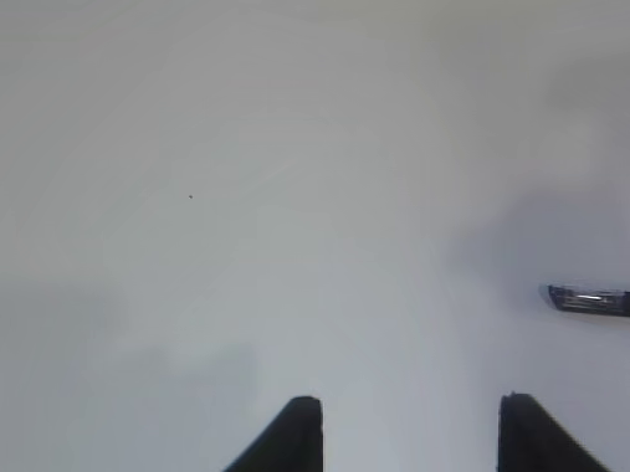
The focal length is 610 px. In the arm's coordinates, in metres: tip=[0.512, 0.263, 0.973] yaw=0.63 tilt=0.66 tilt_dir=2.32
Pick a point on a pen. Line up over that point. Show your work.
Pen: at (616, 303)
Spot straight below the gripper: (438, 451)
Offset right in the picture ≈ 0.093 m
Offset up in the picture ≈ 0.075 m
Picture right, in the arm's axes = (cos(yaw), sin(yaw)) = (cos(0.63), sin(0.63)) = (0.808, 0.589)
Picture up, in the arm's axes = (-sin(yaw), cos(yaw)) = (-0.589, 0.808)
Move = offset right * picture right + offset up * picture up = 0.093 * (0.808, 0.589) + 0.075 * (-0.589, 0.808) = (0.031, 0.115) m
Target = tip + move = (0.512, 0.263) + (0.031, 0.115) = (0.543, 0.378) m
Length of the move = sqrt(0.031^2 + 0.115^2) = 0.119 m
Lined up to begin with (within 0.02 m)? 0.119 >= 0.02, so no
